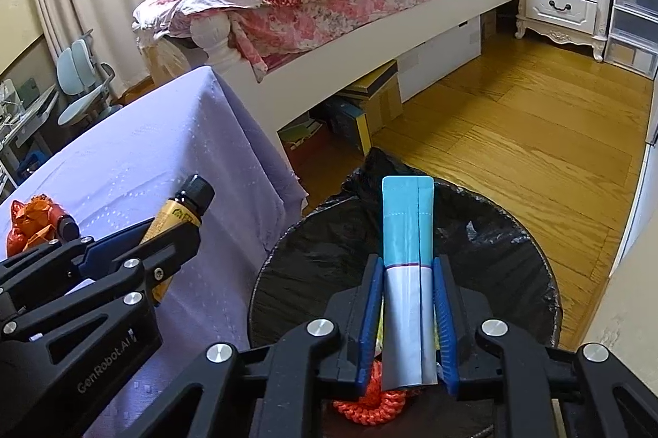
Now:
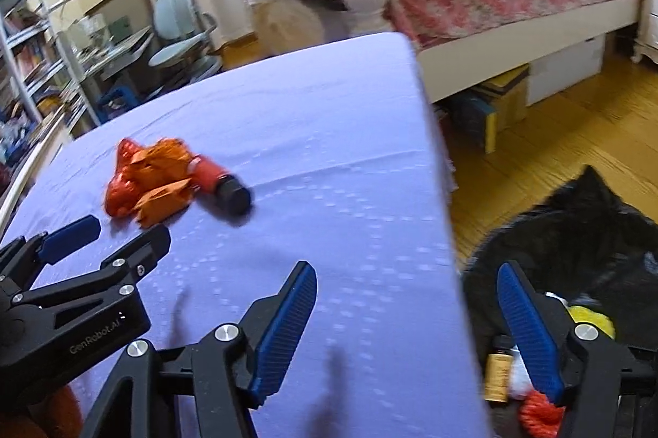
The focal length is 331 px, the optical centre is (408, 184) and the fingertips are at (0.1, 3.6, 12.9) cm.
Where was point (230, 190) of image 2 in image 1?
[63, 226]
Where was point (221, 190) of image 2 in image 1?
[59, 229]
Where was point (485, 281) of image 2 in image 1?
[278, 278]
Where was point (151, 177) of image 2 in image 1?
[30, 228]
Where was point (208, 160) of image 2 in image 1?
[57, 208]
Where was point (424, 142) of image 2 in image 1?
[175, 164]
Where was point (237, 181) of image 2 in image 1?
[72, 220]
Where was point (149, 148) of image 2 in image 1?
[27, 204]
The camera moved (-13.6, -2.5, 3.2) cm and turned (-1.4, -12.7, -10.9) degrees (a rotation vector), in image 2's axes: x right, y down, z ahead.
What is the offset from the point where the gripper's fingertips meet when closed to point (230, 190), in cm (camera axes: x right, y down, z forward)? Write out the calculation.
Same point in image 1: (63, 226)
Lens distortion: too large to triangulate
Depth by eye ≈ 18.3 cm
Right of the camera ≈ -11.0 cm
Down from the camera ≈ 0.4 cm
Offset = (right, down, depth) − fingertips = (-11.0, 0.4, 18.3) − (0.1, 3.6, 12.9) = (-11.1, -3.2, 5.4) cm
Would closing now pinch that exact spot? no
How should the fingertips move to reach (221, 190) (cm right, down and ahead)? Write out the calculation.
Same point in image 1: (59, 229)
Lens distortion: too large to triangulate
Depth by eye ≈ 18.5 cm
Right of the camera ≈ -11.8 cm
Down from the camera ≈ 0.4 cm
Offset = (right, down, depth) − fingertips = (-11.8, 0.4, 18.5) − (0.1, 3.6, 12.9) = (-11.9, -3.2, 5.6) cm
Would closing now pinch that exact spot? no
